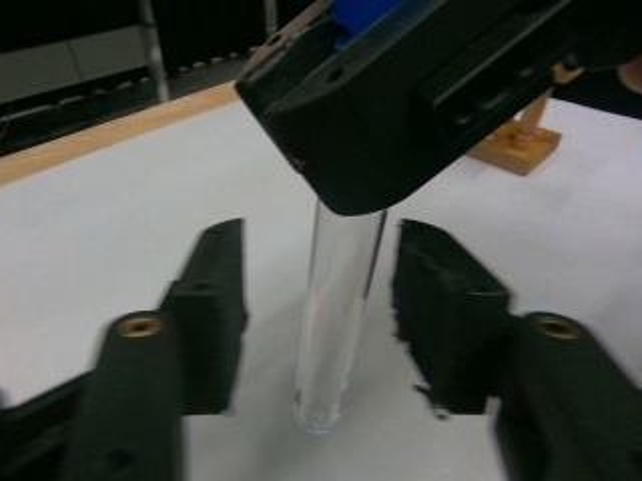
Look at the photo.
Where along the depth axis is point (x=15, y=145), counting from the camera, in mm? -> Looks like 1631 mm.
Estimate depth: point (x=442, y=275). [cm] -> Depth: 8.1 cm.
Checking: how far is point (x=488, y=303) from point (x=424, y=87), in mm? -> About 37 mm apart.
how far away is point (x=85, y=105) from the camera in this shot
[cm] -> The depth is 194.7 cm.
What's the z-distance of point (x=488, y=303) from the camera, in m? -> About 0.075 m.
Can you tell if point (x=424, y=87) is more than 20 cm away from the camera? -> no
